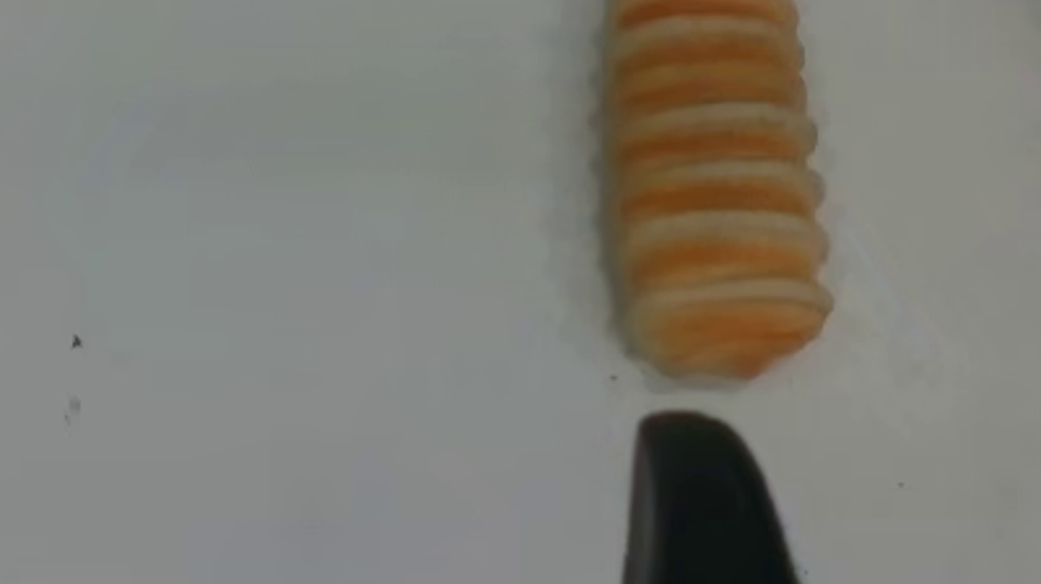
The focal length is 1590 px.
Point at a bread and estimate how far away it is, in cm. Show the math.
Position in the image: (712, 159)
Endpoints: (602, 165), (816, 147)
Span in pixels = √((816 - 602)² + (165 - 147)²) = 215 px
True span ≈ 6.5 cm
Depth = focal length · true span / span in pixels = 1590 · 6.5 / 215 = 48.1 cm
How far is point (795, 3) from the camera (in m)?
0.54
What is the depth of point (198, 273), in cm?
50.2
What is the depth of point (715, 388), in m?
0.49
